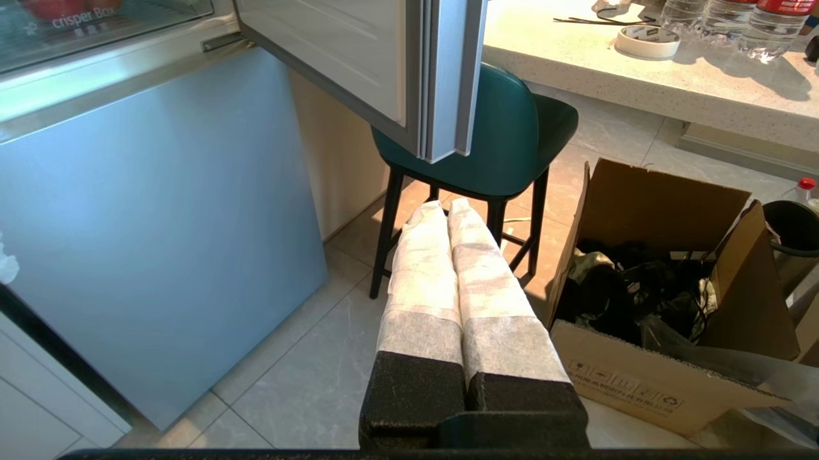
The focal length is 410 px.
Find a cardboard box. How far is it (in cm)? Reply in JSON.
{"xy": [655, 208], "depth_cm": 116.7}
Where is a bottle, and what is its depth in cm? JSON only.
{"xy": [718, 34], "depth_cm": 65.6}
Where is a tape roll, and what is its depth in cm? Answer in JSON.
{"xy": [649, 42], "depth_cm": 61.3}
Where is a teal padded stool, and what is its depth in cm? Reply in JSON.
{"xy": [524, 128], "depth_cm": 73.4}
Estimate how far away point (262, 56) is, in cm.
84.5
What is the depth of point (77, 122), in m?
0.633
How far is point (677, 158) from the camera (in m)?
1.977
